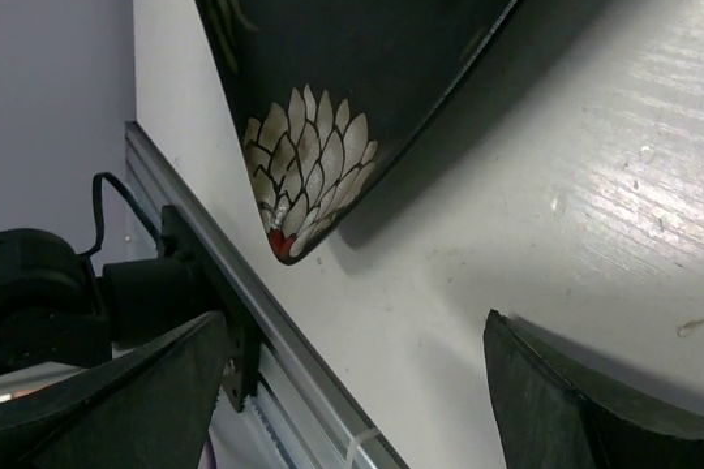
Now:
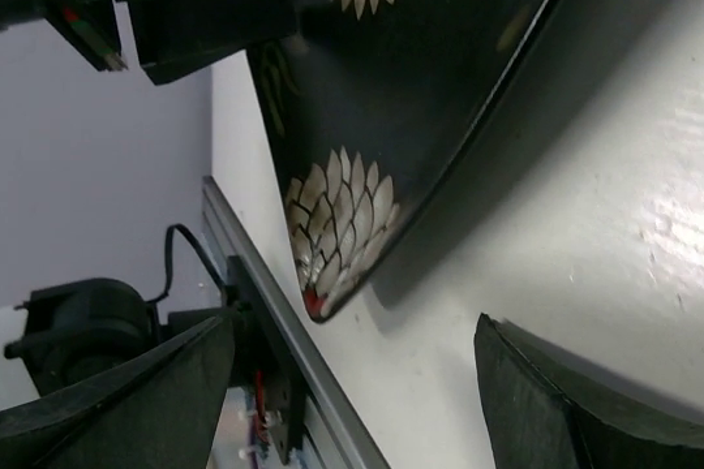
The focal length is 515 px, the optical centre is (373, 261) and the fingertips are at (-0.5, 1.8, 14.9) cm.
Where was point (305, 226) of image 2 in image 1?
[267, 167]
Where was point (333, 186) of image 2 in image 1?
[296, 126]
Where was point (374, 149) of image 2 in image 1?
[345, 86]
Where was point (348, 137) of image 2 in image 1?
[314, 74]
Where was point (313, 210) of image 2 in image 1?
[274, 150]
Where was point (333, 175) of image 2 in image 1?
[295, 114]
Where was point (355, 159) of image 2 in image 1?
[321, 98]
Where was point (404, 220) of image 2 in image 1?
[387, 157]
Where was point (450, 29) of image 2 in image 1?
out of view
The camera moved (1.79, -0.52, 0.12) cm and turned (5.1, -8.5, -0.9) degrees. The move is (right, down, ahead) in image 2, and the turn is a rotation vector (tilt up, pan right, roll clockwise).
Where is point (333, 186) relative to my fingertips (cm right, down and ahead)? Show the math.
Same point in image 1: (296, 126)
Lens distortion: small
Without the rotation = (296, 126) rotated by (-5.1, 8.5, 0.9) degrees = (375, 175)
Shift in x = 375 - 333 = 42 px
Pixels from centre = 375 - 373 = 2 px
Depth = (focal length × move right - pixels from centre × move ahead) / shift = (515 × 1.79 - 2 × 0.12) / 42 = (921.85 - 0.24) / 42 = 921.61 / 42 = 21.9 cm
Right of the camera = (x - centre x) × depth / focal length = (333 - 373) × 21.9 / 515 = -1.7 cm
Down from the camera = (y - centre y) × depth / focal length = (186 - 261) × 21.9 / 515 = -3.2 cm
Offset = (right, down, depth) - fingertips = (-1.7, -3.2, 21.9) - (-0.5, 1.8, 14.9) = (-1.2, -5.0, 7.0) cm
Between the fingers? no
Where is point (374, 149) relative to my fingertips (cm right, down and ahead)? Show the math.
Same point in image 1: (345, 86)
Lens distortion: small
Without the rotation = (345, 86) rotated by (-5.1, 8.5, 0.9) degrees = (424, 136)
Shift in x = 424 - 374 = 50 px
Pixels from centre = 424 - 373 = 51 px
Depth = (focal length × move right - pixels from centre × move ahead) / shift = (515 × 1.79 - 51 × 0.12) / 50 = (921.85 - 6.12) / 50 = 915.73 / 50 = 18.3 cm
Right of the camera = (x - centre x) × depth / focal length = (374 - 373) × 18.3 / 515 = 0.0 cm
Down from the camera = (y - centre y) × depth / focal length = (149 - 261) × 18.3 / 515 = -4.0 cm
Offset = (right, down, depth) - fingertips = (0.0, -4.0, 18.3) - (-0.5, 1.8, 14.9) = (0.5, -5.8, 3.4) cm
Between the fingers? no
